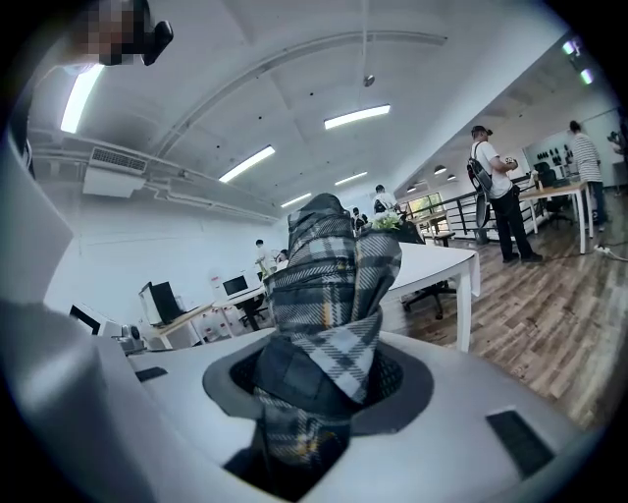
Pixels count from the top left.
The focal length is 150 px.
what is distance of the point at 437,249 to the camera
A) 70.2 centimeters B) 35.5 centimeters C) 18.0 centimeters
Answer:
A
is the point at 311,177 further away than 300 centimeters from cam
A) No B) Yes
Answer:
B
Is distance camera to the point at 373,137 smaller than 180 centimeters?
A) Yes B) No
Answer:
B
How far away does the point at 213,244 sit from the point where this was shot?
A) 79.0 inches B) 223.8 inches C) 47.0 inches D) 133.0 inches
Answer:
D
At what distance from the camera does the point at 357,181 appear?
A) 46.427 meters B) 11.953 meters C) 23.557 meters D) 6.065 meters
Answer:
D
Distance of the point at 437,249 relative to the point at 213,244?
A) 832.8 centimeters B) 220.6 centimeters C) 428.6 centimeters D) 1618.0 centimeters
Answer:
C
